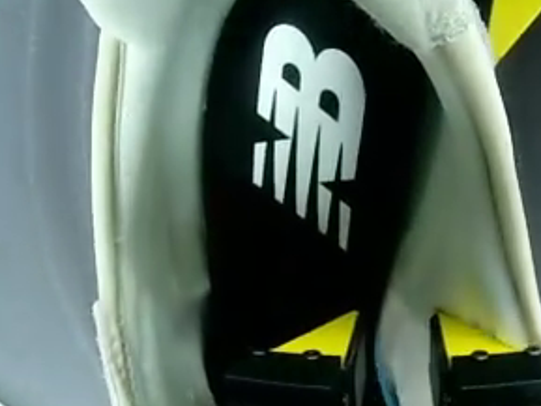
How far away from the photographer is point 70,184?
194 millimetres

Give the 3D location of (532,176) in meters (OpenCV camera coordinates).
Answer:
(0.096, -0.008, 0.123)

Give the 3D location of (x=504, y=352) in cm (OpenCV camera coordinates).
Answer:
(5.3, 3.8, 7.8)

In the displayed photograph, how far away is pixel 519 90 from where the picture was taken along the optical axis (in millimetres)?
114

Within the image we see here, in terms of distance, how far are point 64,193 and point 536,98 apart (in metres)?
0.227

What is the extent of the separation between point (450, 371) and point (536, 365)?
0.066 ft

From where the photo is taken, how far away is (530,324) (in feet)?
0.261

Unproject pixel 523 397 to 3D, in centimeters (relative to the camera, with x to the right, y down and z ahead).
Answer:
(4.9, 4.4, 6.5)

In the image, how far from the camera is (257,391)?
0.082 m

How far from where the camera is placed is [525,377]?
2.63 inches

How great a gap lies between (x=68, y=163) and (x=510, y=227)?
0.653 ft

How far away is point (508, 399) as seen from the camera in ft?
0.216

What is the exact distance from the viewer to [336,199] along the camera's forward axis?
127mm

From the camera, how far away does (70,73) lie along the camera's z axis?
173mm

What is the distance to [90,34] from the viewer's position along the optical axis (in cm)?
16.3

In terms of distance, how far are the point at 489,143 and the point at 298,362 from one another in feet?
0.219
